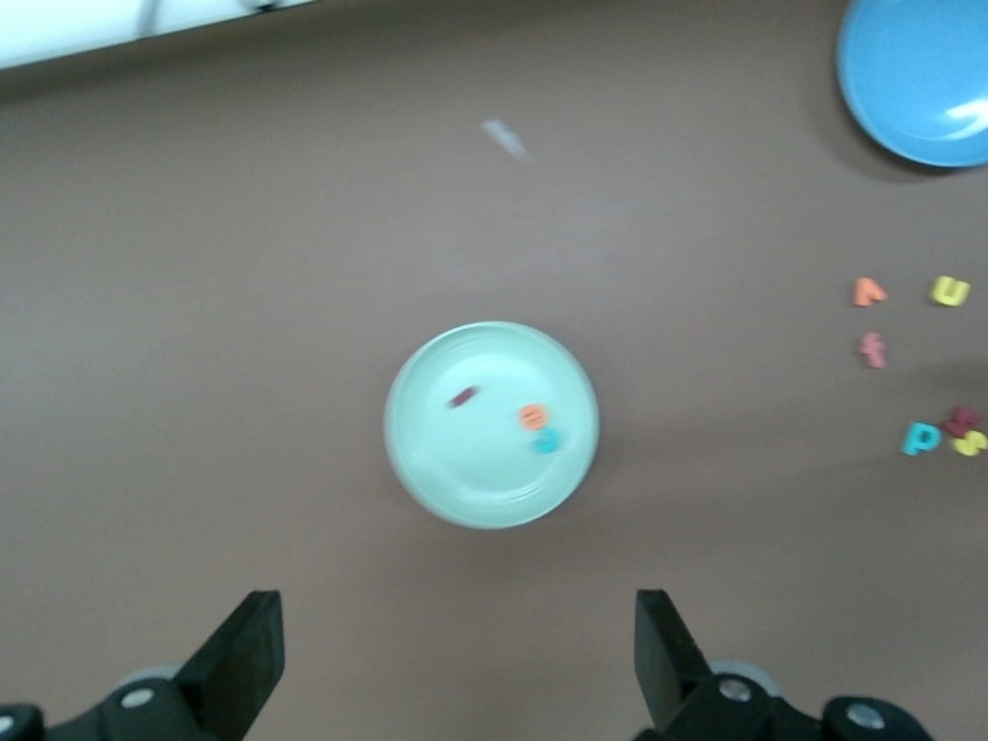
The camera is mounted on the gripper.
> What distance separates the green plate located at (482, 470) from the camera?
The camera's distance to the green plate located at (482, 470) comes out to 58.8 centimeters.
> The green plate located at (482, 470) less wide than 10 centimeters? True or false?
False.
